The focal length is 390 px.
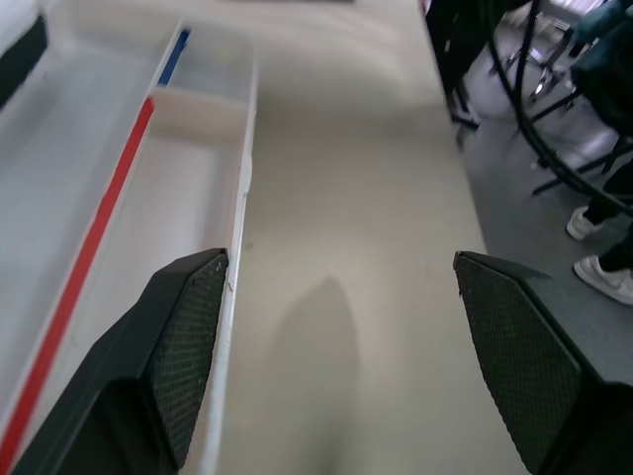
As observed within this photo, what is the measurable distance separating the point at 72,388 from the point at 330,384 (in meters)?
0.071

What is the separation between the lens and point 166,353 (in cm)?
6.2

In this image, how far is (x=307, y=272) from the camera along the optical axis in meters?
0.132

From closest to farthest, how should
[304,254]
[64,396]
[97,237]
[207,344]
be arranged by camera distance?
[64,396] → [207,344] → [97,237] → [304,254]

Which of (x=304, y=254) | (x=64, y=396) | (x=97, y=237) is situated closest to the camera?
(x=64, y=396)

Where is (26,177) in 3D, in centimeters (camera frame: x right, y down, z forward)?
(-9.2, -2.0, 12.3)

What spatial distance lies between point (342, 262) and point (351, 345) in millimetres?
30

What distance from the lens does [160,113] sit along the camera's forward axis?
14.7 centimetres

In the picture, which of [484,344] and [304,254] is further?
[304,254]

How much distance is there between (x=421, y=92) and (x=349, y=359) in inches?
7.22

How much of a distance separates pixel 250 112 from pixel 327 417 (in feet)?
0.356

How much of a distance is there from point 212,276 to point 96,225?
0.146 feet

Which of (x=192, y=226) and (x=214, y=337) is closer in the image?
(x=214, y=337)

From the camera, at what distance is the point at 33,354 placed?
0.282ft

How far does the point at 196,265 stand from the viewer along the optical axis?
83mm

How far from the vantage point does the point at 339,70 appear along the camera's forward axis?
0.734 feet

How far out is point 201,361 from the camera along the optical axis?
3.08 inches

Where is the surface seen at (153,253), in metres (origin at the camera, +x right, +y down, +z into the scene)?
(-0.051, 0.005, 0.121)

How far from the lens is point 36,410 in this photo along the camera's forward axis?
0.287 feet

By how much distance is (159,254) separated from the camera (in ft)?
0.398

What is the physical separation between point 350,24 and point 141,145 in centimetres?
19.3

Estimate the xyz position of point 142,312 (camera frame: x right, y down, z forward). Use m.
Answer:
(-0.030, 0.013, 0.067)

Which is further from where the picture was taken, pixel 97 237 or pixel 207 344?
pixel 97 237
